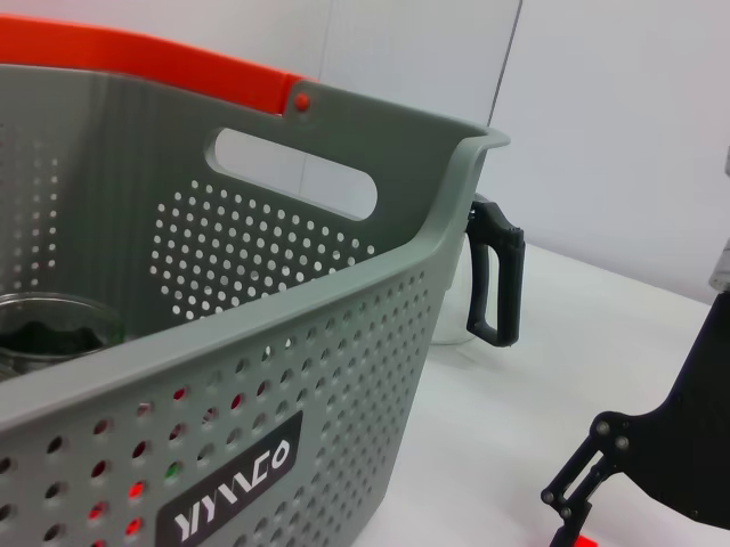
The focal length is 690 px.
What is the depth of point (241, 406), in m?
0.18
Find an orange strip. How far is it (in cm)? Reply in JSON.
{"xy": [37, 42], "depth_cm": 36.3}
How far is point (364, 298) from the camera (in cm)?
22.4
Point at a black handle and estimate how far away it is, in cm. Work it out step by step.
Location: (487, 228)
Opposite edges: (495, 203), (495, 345)
Size in pixels = 345 − 203 = 142 px
Real size ≈ 10.7 cm
Depth = focal length × real size / size in pixels = 690 × 10.7 / 142 = 52.0 cm
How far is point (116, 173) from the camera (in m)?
0.42
